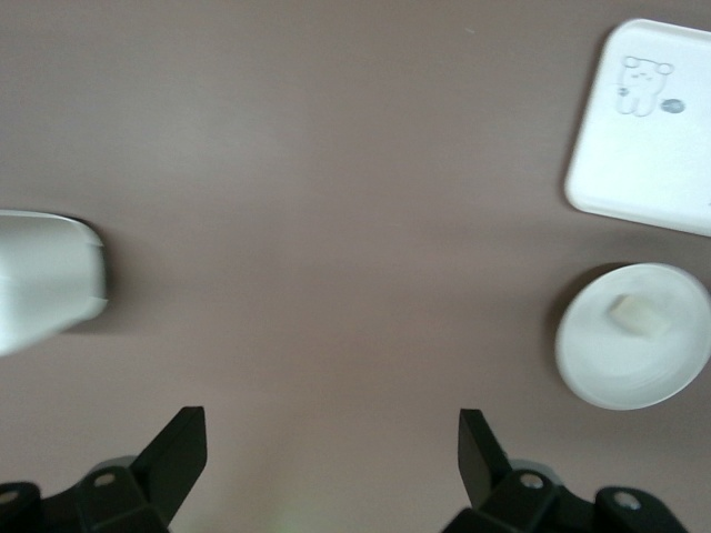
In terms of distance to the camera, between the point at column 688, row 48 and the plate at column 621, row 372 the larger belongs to the plate at column 621, row 372.
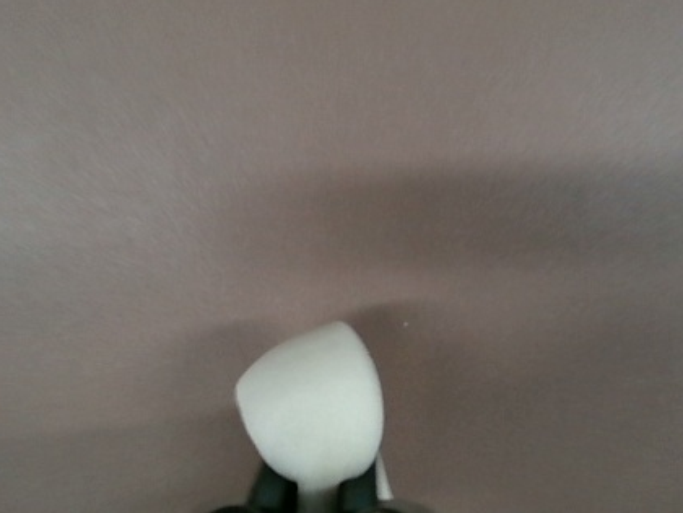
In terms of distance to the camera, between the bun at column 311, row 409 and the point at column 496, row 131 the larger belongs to the point at column 496, row 131.
